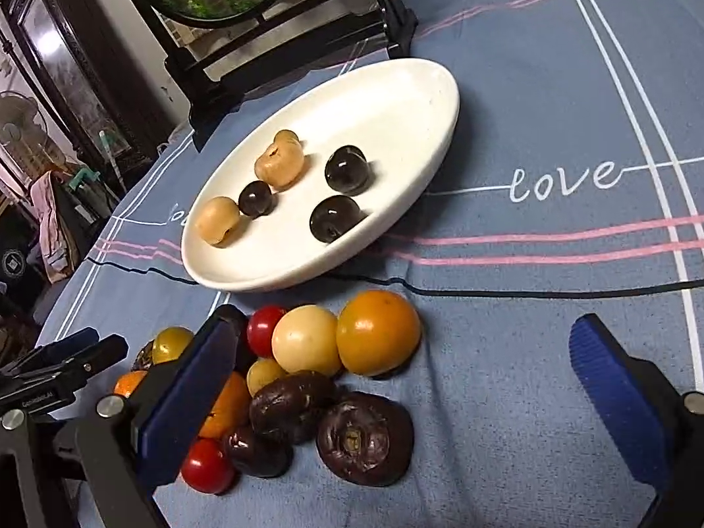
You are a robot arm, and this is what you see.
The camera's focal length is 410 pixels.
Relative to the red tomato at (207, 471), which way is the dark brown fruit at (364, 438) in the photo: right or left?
Right
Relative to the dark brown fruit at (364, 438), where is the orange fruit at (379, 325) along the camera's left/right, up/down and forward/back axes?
Right: 5 mm, up: 43 mm, forward: 25 mm
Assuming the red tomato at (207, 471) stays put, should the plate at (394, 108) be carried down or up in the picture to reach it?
Down
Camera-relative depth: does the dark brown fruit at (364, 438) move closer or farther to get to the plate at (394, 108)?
Farther
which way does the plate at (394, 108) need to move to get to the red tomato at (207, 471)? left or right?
Left
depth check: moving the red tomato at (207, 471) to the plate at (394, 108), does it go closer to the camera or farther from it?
Farther
